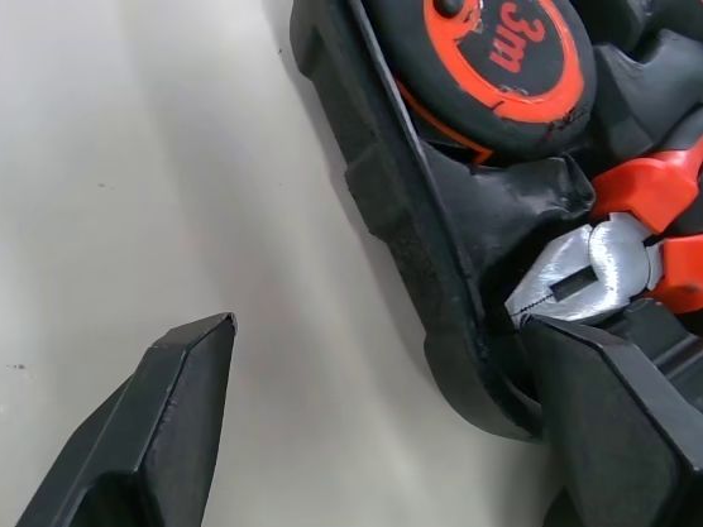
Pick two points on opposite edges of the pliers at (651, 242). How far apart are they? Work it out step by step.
True span ≈ 4.0 cm
Opposite edges: (605, 173), (696, 308)
Span in the image = √((696 - 605)² + (308 - 173)²) = 163 px
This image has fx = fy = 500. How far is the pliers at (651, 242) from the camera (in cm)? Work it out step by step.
Distance from the camera = focal length · true span / span in the image = 500 · 4.0 / 163 = 12.3 cm
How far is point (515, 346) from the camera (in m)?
0.106
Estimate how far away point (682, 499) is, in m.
0.060
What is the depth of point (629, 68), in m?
0.131
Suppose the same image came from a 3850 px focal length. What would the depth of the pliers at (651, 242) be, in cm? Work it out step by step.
Distance from the camera = focal length · true span / span in the image = 3850 · 4.0 / 163 = 94.5 cm
